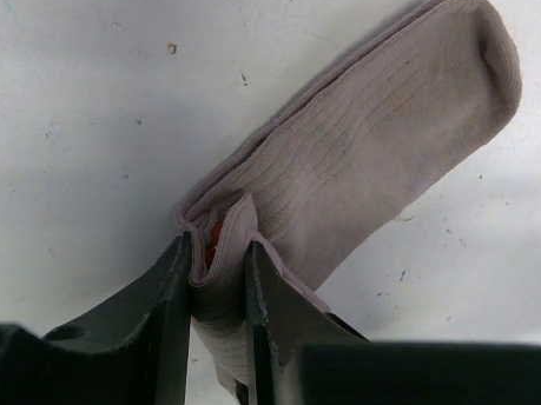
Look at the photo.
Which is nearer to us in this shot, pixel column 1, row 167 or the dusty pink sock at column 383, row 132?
pixel column 1, row 167
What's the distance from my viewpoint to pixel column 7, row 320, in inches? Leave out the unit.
5.4
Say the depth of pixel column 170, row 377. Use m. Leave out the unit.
0.084
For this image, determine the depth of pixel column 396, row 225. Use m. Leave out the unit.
0.220
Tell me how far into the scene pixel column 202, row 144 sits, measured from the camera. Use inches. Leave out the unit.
5.7
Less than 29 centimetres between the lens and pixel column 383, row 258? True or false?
true
